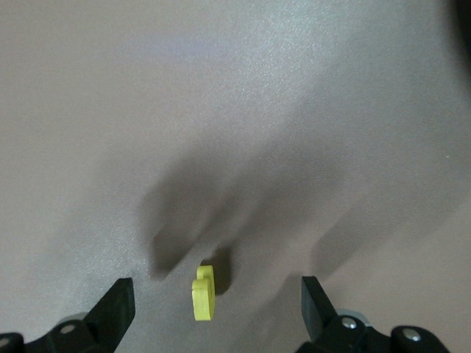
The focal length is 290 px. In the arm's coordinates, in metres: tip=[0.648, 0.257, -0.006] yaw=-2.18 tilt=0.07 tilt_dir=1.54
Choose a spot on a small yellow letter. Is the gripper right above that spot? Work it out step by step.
Small yellow letter: pixel (204, 293)
Going straight down, the gripper lands at: (218, 281)
Offset right in the image ≈ -0.004 m
Offset up in the image ≈ 0.006 m (as if seen from straight overhead; perspective puts the point's pixel below the landing spot)
Image right, in the arm's axes = (cos(yaw), sin(yaw)) = (cos(-2.18), sin(-2.18)) = (-0.572, -0.820)
Image up, in the arm's axes = (-sin(yaw), cos(yaw)) = (0.820, -0.572)
Move = offset right × image right + offset up × image up = -0.004 × (-0.572, -0.820) + 0.006 × (0.820, -0.572) = (0.007, 0.000) m
Goal = tip + move = (0.648, 0.257) + (0.007, 0.000) = (0.655, 0.257) m
Length of the move = √(0.007² + 0.000²) = 0.007 m
Lined up (within 0.02 m)? 0.007 < 0.02, so yes
